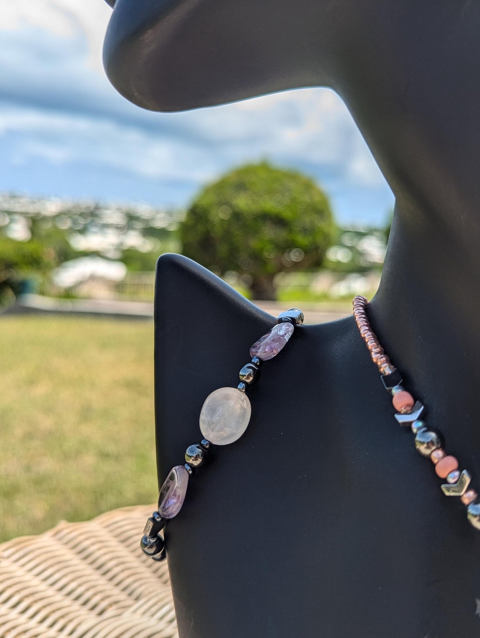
From the lens, the spot at pixel (194,382) is about 29 cm away.
The camera's distance to the beaded bracelet seen at (217,429) comes out to 27 cm.
The distance separating the spot at pixel (165,40) and the beaded bracelet seen at (217,429) is roughly 11 cm.
The range from the camera to the spot at pixel (404,70) is 23 cm.
The purple stone bead seen at (173,492) lies at roughly 28 cm from the camera.
A straight line from the spot at pixel (404,70) to the purple stone bead seen at (173,492) would be 14 cm long.
